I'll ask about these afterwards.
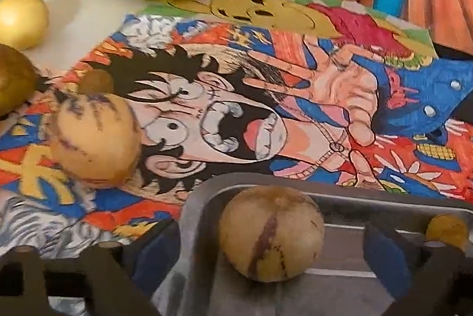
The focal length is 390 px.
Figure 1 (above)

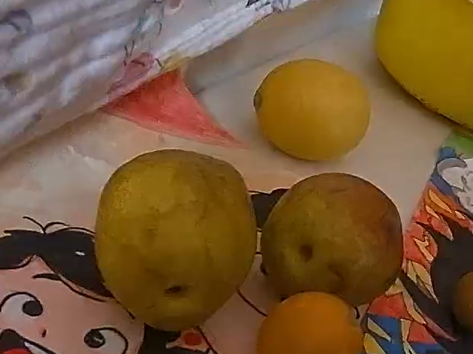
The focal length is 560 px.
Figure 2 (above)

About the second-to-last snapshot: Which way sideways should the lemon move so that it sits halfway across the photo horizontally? right
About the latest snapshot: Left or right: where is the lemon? right
